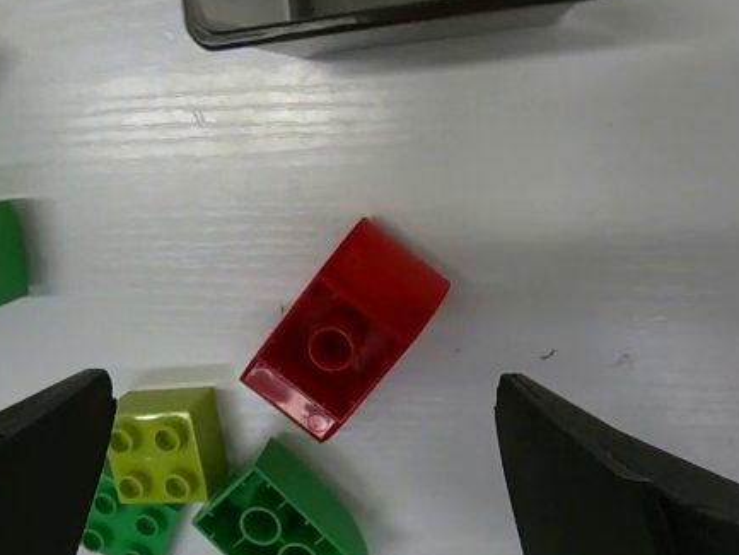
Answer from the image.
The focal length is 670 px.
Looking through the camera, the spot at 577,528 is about 4 in away.
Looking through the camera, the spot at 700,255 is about 7 in away.
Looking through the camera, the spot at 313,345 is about 7 in away.
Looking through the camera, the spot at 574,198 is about 7 in away.
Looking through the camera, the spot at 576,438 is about 4 in away.
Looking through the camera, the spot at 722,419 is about 8 in away.
